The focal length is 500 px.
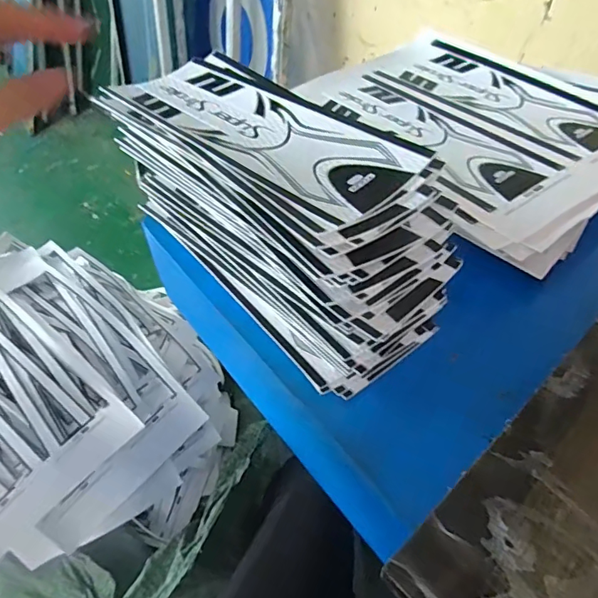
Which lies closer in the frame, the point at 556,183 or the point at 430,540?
the point at 430,540

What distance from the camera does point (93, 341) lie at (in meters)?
0.69

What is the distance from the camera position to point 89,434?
2.023ft

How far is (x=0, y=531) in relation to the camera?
568mm

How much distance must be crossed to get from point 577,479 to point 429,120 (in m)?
0.37

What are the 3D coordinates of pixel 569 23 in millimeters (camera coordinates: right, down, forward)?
(537, -547, 983)

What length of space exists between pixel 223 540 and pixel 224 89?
625 millimetres

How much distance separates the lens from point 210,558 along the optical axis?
726mm

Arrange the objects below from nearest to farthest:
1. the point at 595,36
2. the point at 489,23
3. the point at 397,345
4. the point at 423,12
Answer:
the point at 397,345
the point at 595,36
the point at 489,23
the point at 423,12

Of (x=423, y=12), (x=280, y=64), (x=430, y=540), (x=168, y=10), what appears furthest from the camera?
(x=168, y=10)

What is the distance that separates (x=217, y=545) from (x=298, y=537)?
229 mm

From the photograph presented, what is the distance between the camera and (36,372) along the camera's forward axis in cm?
63.9

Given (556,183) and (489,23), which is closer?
(556,183)

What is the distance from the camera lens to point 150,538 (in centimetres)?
68.9

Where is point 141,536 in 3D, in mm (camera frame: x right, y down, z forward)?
(-219, 329, 687)

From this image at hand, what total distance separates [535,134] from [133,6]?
2.10m

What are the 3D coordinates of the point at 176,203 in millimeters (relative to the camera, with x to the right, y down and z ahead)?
(-107, -83, 432)

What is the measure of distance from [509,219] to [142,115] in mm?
298

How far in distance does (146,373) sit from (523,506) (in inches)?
21.62

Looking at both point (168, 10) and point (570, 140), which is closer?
point (570, 140)

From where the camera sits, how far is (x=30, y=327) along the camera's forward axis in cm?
66.3

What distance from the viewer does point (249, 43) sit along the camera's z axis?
1632 mm

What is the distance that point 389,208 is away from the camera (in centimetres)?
29.5
